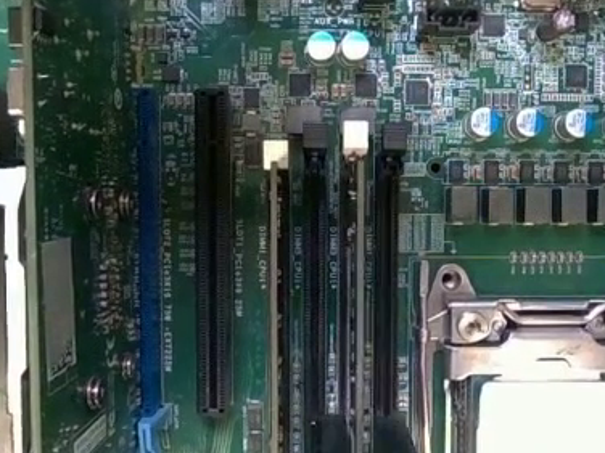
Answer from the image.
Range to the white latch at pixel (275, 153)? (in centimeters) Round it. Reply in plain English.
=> Roughly 16 centimetres from the viewpoint.
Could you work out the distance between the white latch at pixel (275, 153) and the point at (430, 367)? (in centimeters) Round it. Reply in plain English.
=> It comes to 8 centimetres.
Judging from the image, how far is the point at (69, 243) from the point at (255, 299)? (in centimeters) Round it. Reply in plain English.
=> Best guess: 7 centimetres.
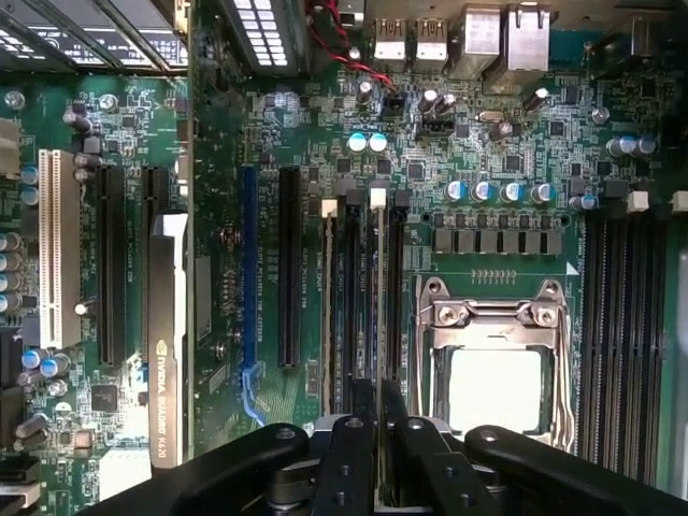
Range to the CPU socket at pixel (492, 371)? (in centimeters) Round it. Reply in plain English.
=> Roughly 19 centimetres from the viewpoint.
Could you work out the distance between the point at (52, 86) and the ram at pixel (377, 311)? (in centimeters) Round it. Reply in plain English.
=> It comes to 18 centimetres.
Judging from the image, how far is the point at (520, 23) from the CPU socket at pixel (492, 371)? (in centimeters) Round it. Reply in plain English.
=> Best guess: 15 centimetres.
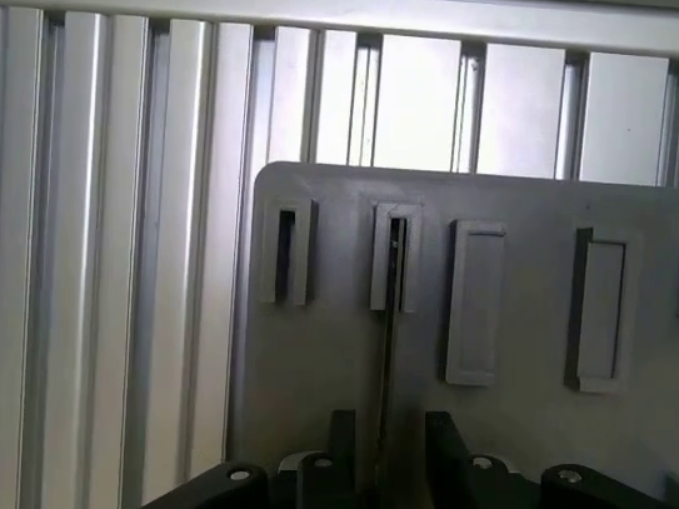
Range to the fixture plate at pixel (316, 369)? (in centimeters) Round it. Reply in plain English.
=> Roughly 18 centimetres from the viewpoint.
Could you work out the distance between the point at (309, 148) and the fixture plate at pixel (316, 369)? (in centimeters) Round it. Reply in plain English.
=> It comes to 8 centimetres.
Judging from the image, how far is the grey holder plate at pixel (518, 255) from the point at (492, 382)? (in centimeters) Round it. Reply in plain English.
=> Best guess: 5 centimetres.
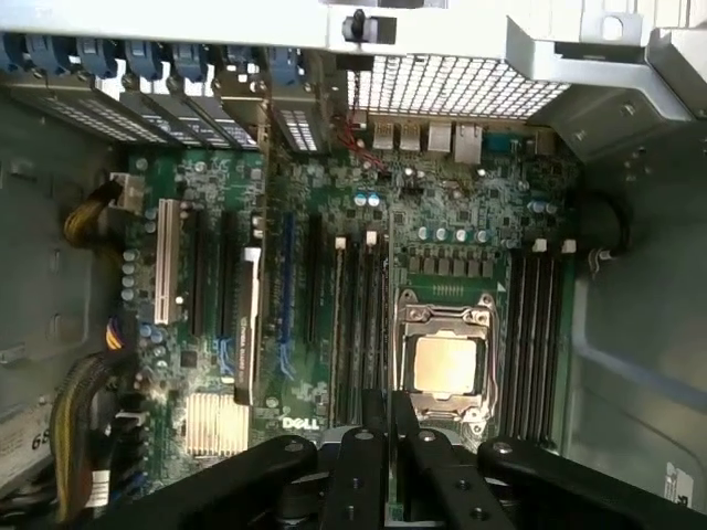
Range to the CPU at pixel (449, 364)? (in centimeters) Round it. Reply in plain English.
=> Roughly 31 centimetres from the viewpoint.
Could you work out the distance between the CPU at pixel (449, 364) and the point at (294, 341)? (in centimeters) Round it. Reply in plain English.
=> It comes to 11 centimetres.
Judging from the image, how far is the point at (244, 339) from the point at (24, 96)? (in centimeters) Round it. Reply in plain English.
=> Best guess: 16 centimetres.
